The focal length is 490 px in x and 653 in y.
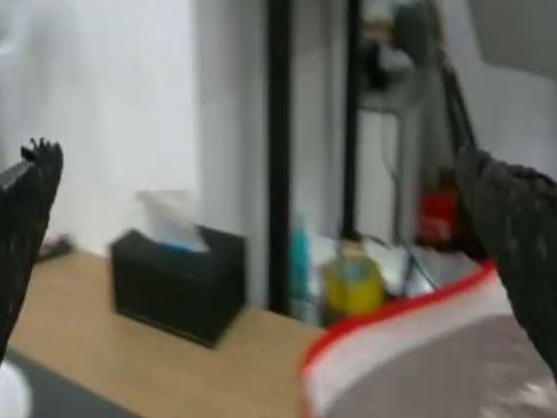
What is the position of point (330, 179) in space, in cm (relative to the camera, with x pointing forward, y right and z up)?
(138.6, 14.1, 6.4)

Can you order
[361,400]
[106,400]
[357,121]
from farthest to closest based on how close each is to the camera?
[357,121]
[106,400]
[361,400]

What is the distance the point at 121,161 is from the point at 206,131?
0.188 metres

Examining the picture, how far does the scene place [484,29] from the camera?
178.0 cm

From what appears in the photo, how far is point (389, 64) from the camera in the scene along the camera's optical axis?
7.171 feet

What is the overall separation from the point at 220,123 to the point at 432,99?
77.66 inches

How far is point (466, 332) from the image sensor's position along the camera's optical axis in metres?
0.281

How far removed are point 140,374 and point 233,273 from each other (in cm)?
18.3

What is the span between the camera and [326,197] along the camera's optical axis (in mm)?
1371

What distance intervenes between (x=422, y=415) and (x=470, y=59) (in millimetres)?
2578

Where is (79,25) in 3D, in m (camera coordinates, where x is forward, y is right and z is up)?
(0.855, -0.374, 0.259)

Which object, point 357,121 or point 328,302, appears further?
point 357,121

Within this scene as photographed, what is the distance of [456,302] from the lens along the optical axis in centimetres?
27.5

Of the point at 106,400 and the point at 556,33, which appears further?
the point at 556,33

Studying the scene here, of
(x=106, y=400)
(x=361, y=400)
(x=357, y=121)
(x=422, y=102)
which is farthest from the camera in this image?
(x=422, y=102)

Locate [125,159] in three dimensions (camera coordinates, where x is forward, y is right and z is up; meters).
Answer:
(0.892, -0.293, 0.070)

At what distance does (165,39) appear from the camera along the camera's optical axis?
784 mm

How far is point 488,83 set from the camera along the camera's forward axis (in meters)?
2.595

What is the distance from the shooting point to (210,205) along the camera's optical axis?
88.3 centimetres

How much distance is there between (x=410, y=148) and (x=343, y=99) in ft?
2.465

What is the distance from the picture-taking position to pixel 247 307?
839mm

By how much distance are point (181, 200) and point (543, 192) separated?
0.652 metres

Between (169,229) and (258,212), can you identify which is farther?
(258,212)
